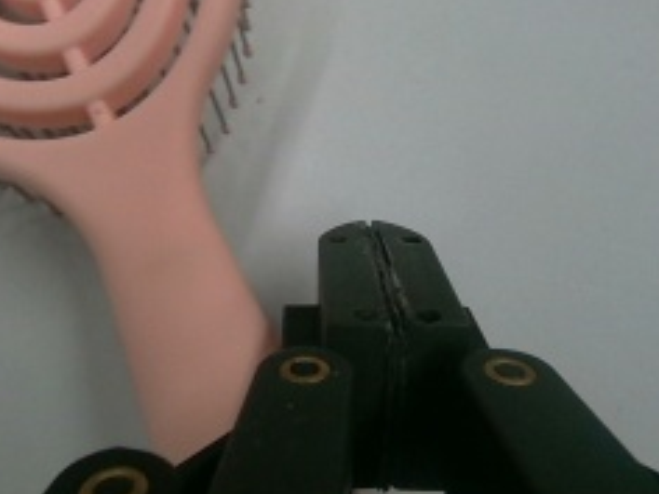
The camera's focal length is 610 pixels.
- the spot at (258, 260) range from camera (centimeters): 12.3
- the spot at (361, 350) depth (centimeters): 7.6
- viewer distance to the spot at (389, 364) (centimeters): 7.6
